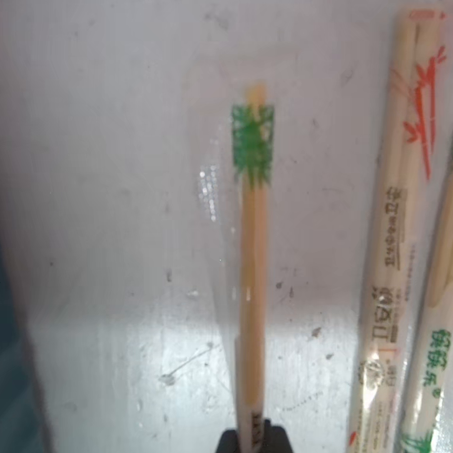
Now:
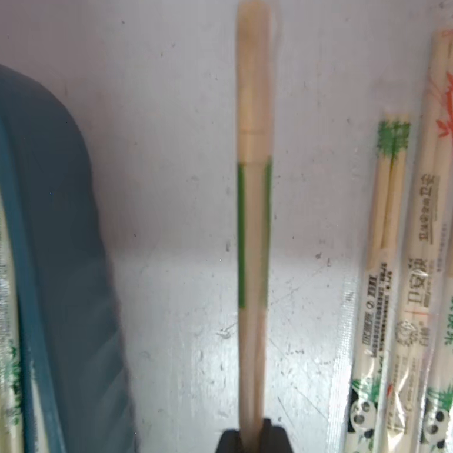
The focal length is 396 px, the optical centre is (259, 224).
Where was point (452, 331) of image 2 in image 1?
[432, 370]
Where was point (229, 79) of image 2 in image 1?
[164, 69]
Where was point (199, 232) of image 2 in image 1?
[133, 259]
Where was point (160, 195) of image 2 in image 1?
[82, 214]
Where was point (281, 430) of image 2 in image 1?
on the gripper
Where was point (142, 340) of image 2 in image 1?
[65, 390]
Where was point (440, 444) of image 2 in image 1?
out of view
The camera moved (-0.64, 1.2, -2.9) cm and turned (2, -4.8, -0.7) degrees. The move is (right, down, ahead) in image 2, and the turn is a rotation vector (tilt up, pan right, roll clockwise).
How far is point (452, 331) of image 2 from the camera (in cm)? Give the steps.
Match in image 1: (432, 370)
Lens distortion: small, but non-square pixels can throw off triangulation
Estimated depth: about 15.7 cm
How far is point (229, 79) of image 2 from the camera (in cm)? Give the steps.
Match in image 1: (164, 69)
Lens distortion: small, but non-square pixels can throw off triangulation
Estimated depth: about 15.4 cm
